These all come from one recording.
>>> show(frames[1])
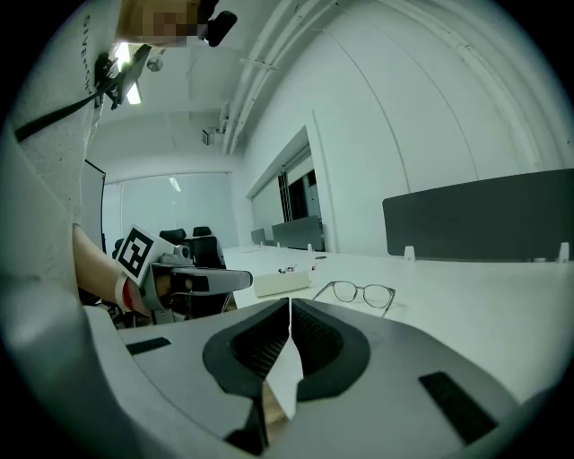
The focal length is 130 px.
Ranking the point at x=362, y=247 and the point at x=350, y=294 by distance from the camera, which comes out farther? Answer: The point at x=362, y=247 sits farther back.
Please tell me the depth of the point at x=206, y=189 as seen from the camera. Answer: Its depth is about 2516 millimetres.
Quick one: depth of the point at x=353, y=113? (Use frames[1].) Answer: 627 millimetres from the camera.
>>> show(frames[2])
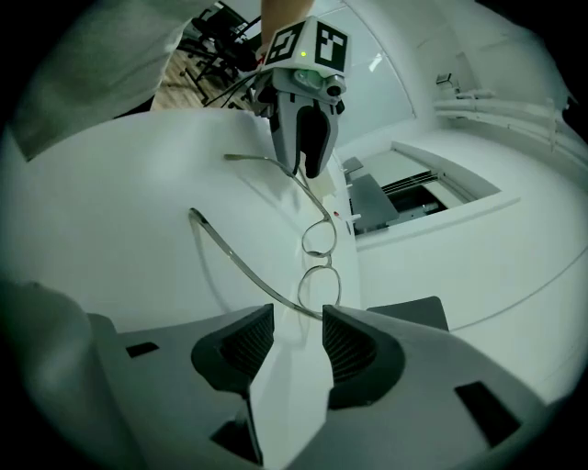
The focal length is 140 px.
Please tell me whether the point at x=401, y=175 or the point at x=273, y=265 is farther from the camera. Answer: The point at x=401, y=175 is more distant.
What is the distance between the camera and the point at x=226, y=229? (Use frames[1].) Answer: Close to 2687 millimetres.
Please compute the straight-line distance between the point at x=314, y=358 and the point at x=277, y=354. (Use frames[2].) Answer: approx 86 millimetres
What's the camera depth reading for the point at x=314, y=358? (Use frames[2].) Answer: Its depth is about 163 millimetres.
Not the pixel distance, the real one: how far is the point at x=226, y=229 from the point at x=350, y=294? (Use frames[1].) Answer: About 2798 millimetres apart.
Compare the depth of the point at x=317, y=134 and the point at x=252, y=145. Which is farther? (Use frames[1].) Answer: It's the point at x=252, y=145.
